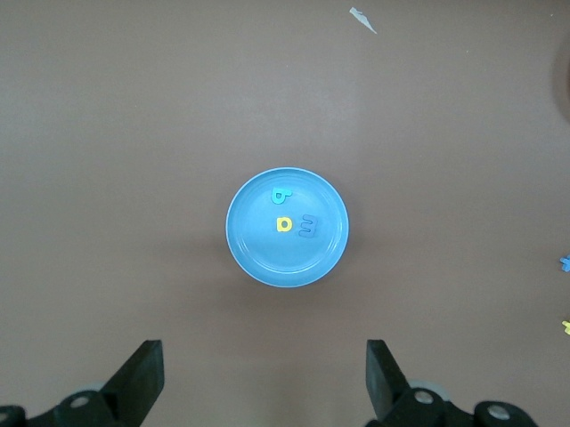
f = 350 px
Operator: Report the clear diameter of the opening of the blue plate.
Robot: 0.184 m
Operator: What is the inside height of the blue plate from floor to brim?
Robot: 0.018 m
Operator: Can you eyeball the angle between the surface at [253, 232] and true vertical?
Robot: 83 deg
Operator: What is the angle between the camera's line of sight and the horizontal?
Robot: 82 deg
